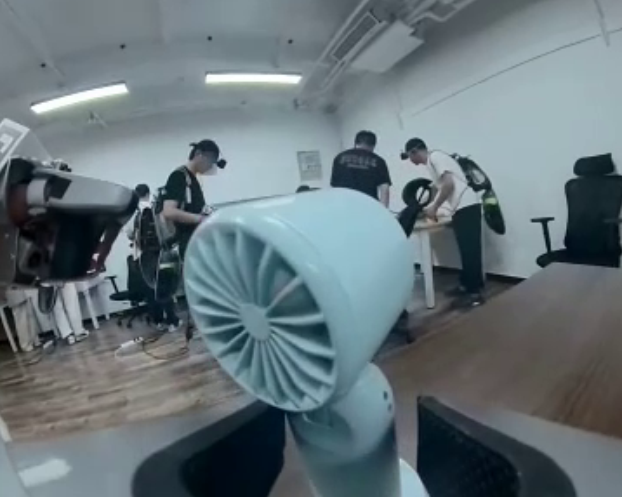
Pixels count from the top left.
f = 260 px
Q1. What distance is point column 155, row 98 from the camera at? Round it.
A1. 12ft

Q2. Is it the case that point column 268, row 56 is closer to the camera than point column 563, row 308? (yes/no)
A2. no

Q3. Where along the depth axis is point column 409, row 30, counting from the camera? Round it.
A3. 8ft

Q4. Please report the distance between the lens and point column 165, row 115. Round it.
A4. 13ft

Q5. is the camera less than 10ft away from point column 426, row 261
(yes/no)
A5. yes

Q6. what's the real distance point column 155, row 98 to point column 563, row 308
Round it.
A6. 17ft

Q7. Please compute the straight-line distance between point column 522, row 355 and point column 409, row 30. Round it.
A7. 11ft

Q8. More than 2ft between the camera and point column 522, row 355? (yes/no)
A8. no

